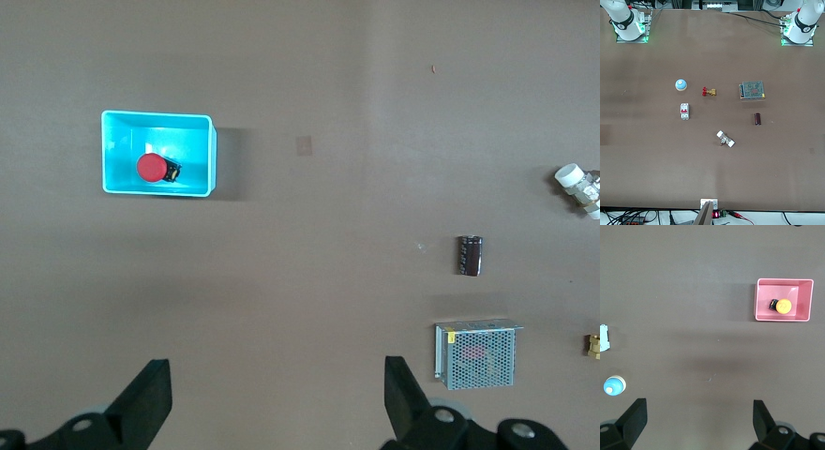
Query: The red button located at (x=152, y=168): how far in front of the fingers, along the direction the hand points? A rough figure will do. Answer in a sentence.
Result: The along-axis distance from the fingertips to the red button located at (x=152, y=168) works out to 33 cm.
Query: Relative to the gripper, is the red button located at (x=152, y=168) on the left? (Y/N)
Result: Y.
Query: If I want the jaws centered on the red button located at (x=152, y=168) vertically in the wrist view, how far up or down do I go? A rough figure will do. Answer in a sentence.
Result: The gripper's vertical error to the red button located at (x=152, y=168), expressed in its own frame, is 11 cm up.
